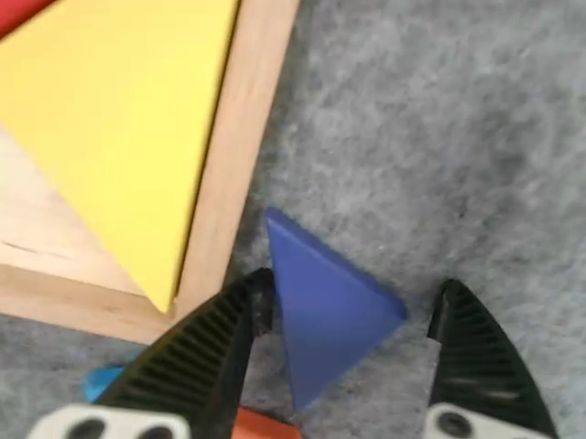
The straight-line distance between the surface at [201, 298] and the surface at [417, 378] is 75 millimetres.
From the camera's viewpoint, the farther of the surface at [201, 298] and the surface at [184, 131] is the surface at [201, 298].
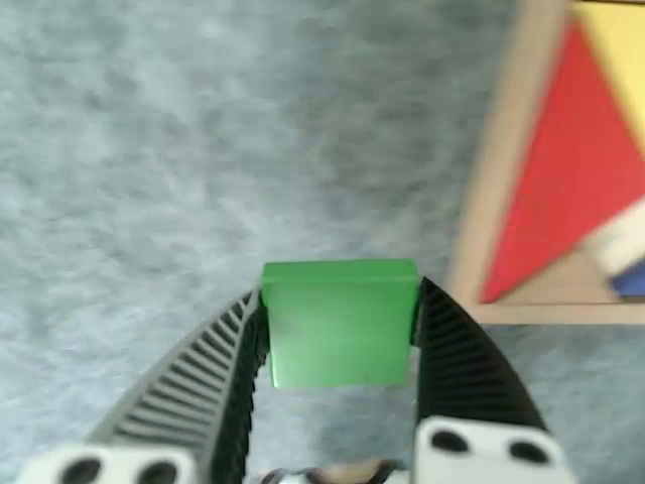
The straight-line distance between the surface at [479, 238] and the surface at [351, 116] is 62 millimetres.
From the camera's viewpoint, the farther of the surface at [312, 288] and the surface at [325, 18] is the surface at [325, 18].
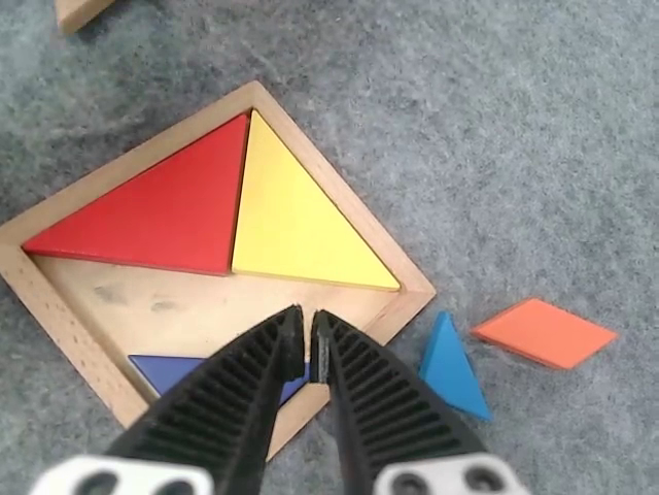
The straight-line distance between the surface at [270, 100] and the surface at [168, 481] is 161 millimetres.
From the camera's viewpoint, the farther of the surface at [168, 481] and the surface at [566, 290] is the surface at [566, 290].
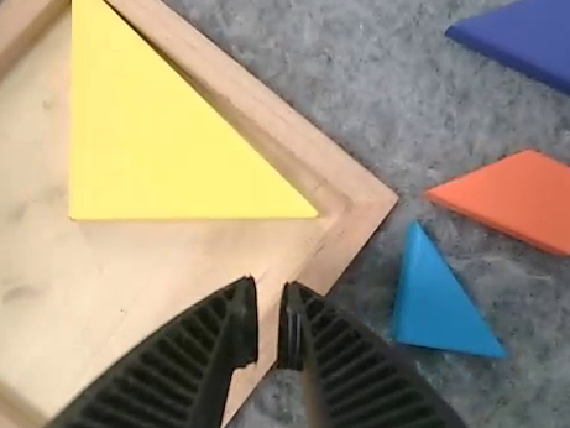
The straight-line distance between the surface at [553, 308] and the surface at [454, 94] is 73 millimetres.
